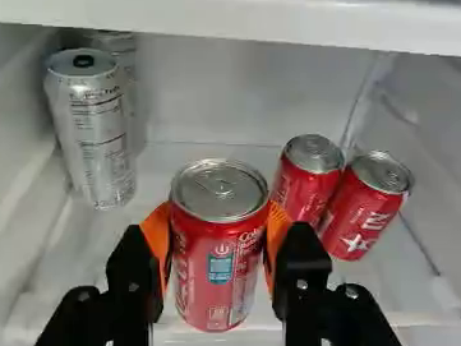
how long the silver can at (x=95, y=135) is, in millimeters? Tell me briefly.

It's about 158 mm long.

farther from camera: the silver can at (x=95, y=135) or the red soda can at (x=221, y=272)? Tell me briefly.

Farther: the silver can

